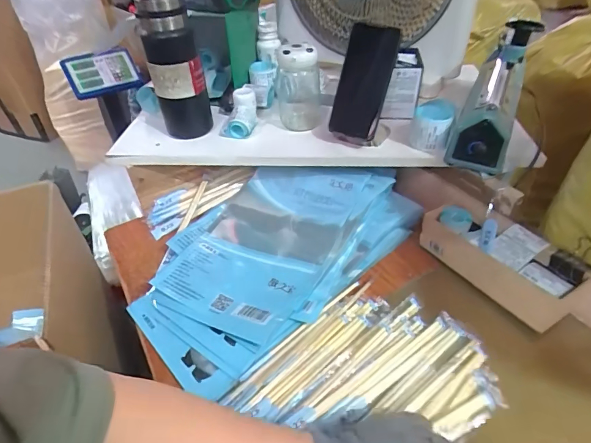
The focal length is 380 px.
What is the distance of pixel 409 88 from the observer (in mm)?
631

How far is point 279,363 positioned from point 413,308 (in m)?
0.20

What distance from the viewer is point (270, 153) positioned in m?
0.61

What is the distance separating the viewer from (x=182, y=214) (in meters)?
0.67

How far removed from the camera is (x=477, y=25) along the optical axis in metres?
1.47

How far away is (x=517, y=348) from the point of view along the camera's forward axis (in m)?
0.51

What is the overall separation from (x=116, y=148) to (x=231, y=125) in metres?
0.19

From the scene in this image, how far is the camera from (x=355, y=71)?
0.60 metres

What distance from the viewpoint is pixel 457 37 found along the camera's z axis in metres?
0.71

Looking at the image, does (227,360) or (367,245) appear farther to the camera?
(367,245)

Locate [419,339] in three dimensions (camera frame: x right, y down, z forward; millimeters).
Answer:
(154, 146, 476)

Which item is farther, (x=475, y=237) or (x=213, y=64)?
(x=213, y=64)

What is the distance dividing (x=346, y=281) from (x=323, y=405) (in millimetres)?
179

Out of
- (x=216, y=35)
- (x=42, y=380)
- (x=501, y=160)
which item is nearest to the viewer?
(x=42, y=380)

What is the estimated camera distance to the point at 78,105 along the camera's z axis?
61.28 inches

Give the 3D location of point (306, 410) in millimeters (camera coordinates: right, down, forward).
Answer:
(12, 204, 414)

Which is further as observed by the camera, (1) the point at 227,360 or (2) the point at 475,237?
(2) the point at 475,237

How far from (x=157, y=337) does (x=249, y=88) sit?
0.44 metres

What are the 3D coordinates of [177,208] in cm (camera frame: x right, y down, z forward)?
(-20.6, -2.3, 67.2)

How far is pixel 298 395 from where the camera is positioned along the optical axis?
433 millimetres

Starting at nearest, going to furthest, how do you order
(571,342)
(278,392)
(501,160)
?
(278,392)
(571,342)
(501,160)

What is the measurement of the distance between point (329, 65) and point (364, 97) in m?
0.24

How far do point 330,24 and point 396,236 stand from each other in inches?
20.43
